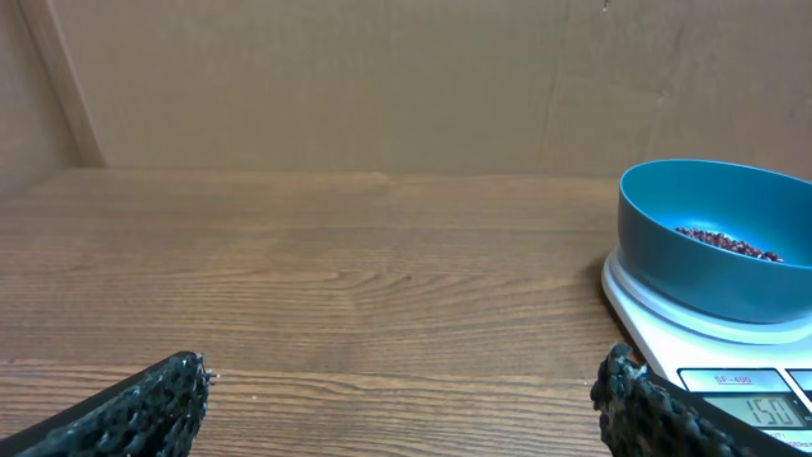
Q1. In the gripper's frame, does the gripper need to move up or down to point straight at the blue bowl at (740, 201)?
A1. down

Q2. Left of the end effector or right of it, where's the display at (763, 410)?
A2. right

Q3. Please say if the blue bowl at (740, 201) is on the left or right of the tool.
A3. right

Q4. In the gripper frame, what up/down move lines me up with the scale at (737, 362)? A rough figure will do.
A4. 13 cm down

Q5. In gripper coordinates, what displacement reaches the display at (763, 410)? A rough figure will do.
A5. 22 cm to the right / 14 cm down / 11 cm forward

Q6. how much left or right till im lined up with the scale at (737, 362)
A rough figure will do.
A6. 23 cm to the right

